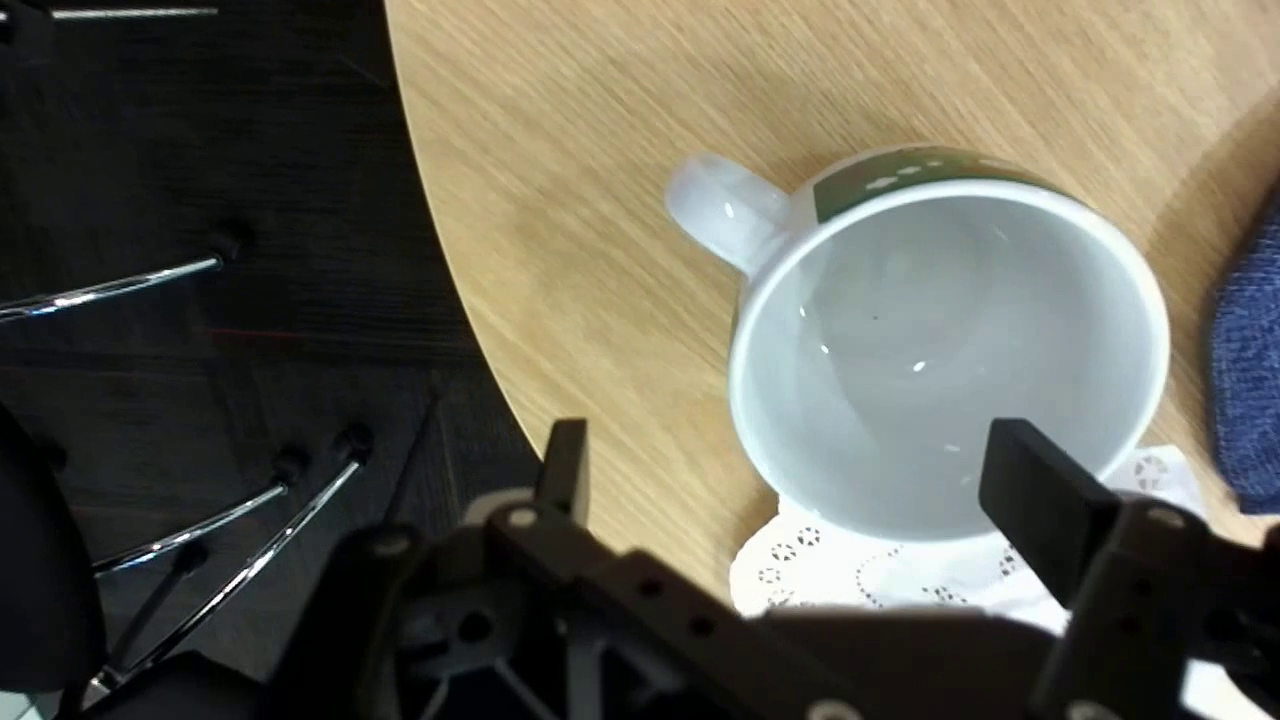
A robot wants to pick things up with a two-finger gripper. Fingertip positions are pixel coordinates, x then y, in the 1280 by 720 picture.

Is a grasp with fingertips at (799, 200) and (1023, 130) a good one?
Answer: No

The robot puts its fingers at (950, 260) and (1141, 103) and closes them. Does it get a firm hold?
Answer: Yes

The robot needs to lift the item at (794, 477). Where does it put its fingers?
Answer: [[861, 84], [884, 254]]

